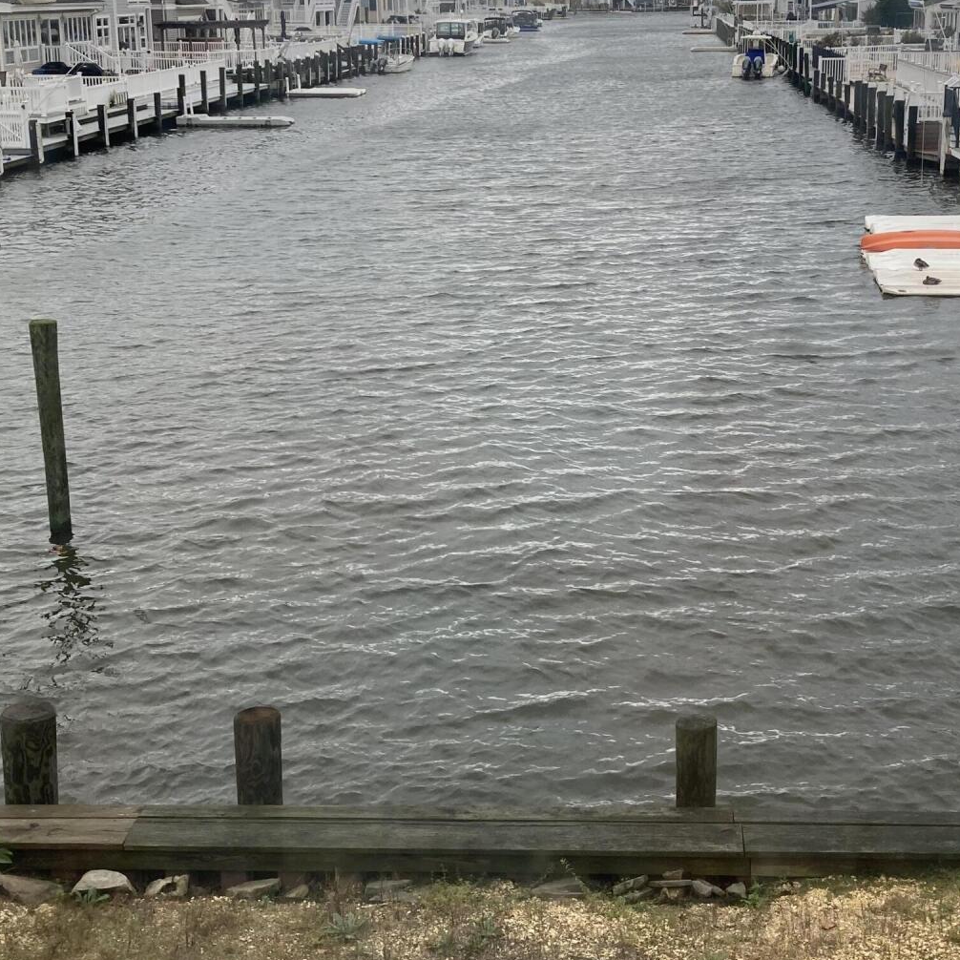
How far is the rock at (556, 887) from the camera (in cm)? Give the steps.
Opposite edges: (531, 890), (587, 886)
Physical span: about 35.0 cm
Span in the image = sqrt((587 - 531)^2 + (890 - 886)^2) = 56 px
Focal length: about 1560 px
Depth = focal length * physical span / span in the image = 1560 * 35.0 / 56 = 975.0 cm
